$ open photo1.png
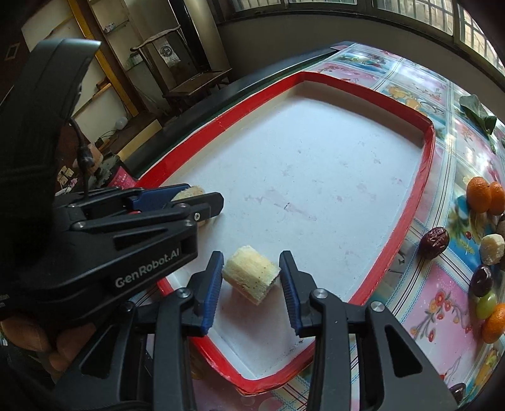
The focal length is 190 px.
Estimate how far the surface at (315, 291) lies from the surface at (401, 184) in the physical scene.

134 millimetres

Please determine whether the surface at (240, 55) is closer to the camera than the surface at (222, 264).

no

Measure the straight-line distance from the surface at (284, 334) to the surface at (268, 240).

68 millimetres

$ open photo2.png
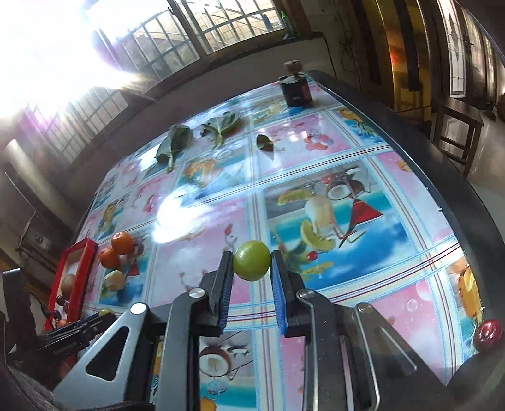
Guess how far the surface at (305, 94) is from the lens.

323 millimetres

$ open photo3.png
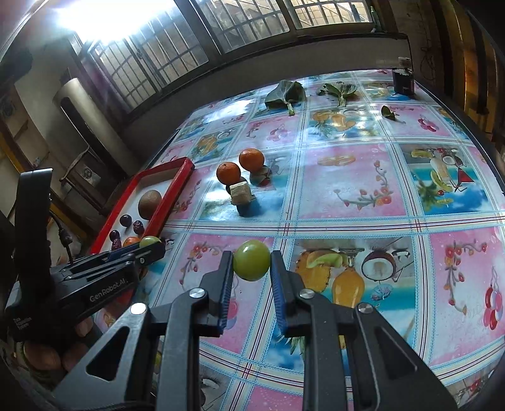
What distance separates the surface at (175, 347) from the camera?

47 millimetres

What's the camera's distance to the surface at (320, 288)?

151 millimetres

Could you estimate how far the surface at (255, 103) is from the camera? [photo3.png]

491 millimetres

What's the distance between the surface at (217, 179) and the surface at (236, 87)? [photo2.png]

1064 millimetres

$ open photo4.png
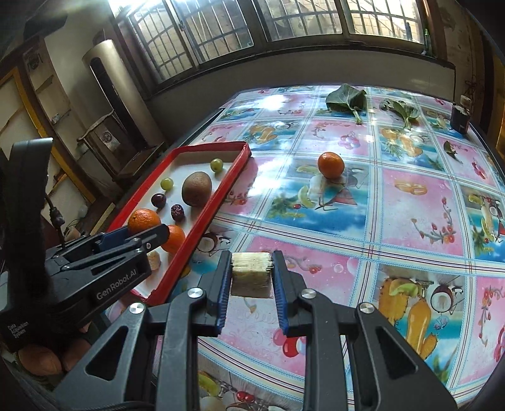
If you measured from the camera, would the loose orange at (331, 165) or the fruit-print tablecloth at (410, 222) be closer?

the fruit-print tablecloth

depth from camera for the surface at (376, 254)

165 millimetres

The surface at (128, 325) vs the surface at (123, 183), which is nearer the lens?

the surface at (128, 325)

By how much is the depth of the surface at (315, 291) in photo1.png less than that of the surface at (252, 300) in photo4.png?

102 millimetres

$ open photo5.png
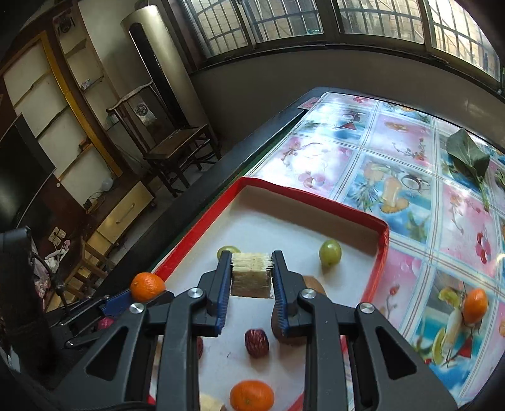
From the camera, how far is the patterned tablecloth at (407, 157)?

234 millimetres

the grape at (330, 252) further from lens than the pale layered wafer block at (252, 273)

yes

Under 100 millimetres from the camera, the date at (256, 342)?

no

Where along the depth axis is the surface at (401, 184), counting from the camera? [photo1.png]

134 millimetres

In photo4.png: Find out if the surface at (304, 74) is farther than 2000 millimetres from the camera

no

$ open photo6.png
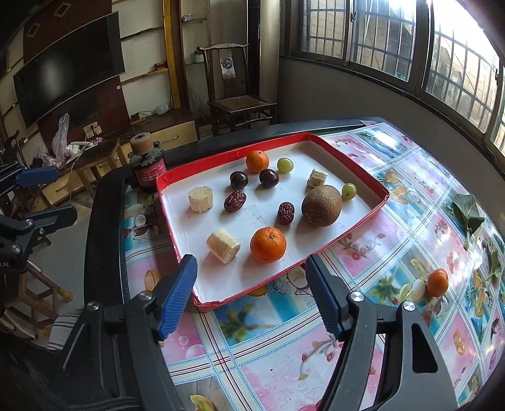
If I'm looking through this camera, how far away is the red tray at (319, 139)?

335 millimetres

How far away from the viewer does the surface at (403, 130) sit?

902 millimetres

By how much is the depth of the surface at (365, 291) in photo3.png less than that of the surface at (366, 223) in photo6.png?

106 millimetres

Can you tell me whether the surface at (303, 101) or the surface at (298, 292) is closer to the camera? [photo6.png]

the surface at (298, 292)

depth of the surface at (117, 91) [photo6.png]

1276 millimetres

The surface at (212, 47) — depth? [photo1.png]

1247 millimetres

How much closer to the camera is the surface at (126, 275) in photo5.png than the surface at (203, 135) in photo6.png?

1658 millimetres

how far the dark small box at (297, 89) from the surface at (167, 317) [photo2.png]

388 millimetres

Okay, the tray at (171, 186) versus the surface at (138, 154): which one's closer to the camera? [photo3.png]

the tray at (171, 186)

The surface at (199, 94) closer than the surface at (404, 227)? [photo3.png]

no

